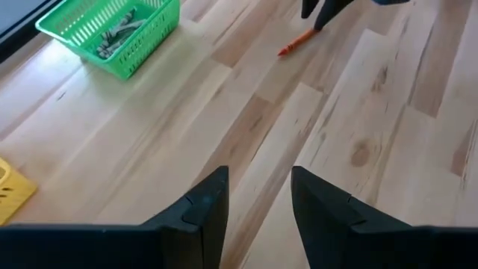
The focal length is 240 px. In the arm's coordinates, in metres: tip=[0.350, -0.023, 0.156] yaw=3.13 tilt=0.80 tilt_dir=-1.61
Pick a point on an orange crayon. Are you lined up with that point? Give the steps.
Orange crayon: at (309, 33)
Going straight down, the gripper lands at: (245, 221)
Offset right in the picture ≈ 0.098 m
Offset up in the picture ≈ 0.265 m
Picture right, in the arm's axes = (cos(yaw), sin(yaw)) = (cos(3.13), sin(3.13)) = (-1.000, 0.012)
Picture up, in the arm's axes = (-sin(yaw), cos(yaw)) = (-0.012, -1.000)
Move = offset right × picture right + offset up × picture up = 0.098 × (-1.000, 0.012) + 0.265 × (-0.012, -1.000) = (-0.101, -0.264) m
Goal = tip + move = (0.350, -0.023) + (-0.101, -0.264) = (0.249, -0.287) m
Distance to move = √((-0.101)² + (-0.264)²) = 0.283 m
Lined up (within 0.02 m)? 0.283 ≥ 0.02, so no
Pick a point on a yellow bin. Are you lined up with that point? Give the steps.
Yellow bin: at (17, 187)
Going straight down, the gripper lands at: (245, 221)
Offset right in the picture ≈ -0.229 m
Offset up in the picture ≈ 0.027 m
Picture right, in the arm's axes = (cos(yaw), sin(yaw)) = (cos(3.13), sin(3.13)) = (-1.000, 0.012)
Picture up, in the arm's axes = (-sin(yaw), cos(yaw)) = (-0.012, -1.000)
Move = offset right × picture right + offset up × picture up = -0.229 × (-1.000, 0.012) + 0.027 × (-0.012, -1.000) = (0.229, -0.030) m
Goal = tip + move = (0.350, -0.023) + (0.229, -0.030) = (0.579, -0.053) m
Distance to move = √(0.229² + (-0.030)²) = 0.231 m
Lined up (within 0.02 m)? 0.231 ≥ 0.02, so no
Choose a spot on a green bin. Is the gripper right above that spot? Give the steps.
Green bin: at (75, 22)
Going straight down, the gripper lands at: (245, 221)
Offset right in the picture ≈ -0.225 m
Offset up in the picture ≈ 0.242 m
Picture right, in the arm's axes = (cos(yaw), sin(yaw)) = (cos(3.13), sin(3.13)) = (-1.000, 0.012)
Picture up, in the arm's axes = (-sin(yaw), cos(yaw)) = (-0.012, -1.000)
Move = offset right × picture right + offset up × picture up = -0.225 × (-1.000, 0.012) + 0.242 × (-0.012, -1.000) = (0.222, -0.245) m
Goal = tip + move = (0.350, -0.023) + (0.222, -0.245) = (0.572, -0.268) m
Distance to move = √(0.222² + (-0.245)²) = 0.331 m
Lined up (within 0.02 m)? 0.331 ≥ 0.02, so no
